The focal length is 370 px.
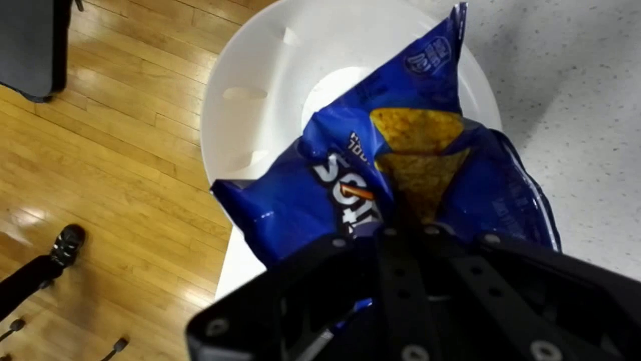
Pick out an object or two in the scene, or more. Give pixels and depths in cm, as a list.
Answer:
- bowl (246, 110): 29.6 cm

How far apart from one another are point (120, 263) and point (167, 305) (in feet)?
1.063

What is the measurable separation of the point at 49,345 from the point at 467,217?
297.8 centimetres

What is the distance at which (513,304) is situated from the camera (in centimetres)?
8.5

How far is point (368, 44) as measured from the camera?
29.0cm

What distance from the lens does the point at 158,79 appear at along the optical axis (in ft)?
4.916

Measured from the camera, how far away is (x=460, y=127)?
14.2 centimetres

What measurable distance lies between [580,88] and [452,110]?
18.3 cm

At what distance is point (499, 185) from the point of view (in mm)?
139

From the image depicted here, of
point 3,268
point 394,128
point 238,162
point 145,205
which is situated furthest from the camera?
point 3,268

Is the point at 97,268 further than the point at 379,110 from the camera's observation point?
Yes

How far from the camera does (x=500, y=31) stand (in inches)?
10.44

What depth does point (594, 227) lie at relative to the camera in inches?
11.50

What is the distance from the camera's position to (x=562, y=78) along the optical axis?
264mm

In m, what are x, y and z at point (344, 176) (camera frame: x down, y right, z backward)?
(-0.002, 0.009, -0.149)

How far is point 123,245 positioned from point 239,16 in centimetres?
127.9

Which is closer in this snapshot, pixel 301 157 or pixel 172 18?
pixel 301 157

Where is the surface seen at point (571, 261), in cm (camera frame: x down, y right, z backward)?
(2.4, 7.4, -10.9)
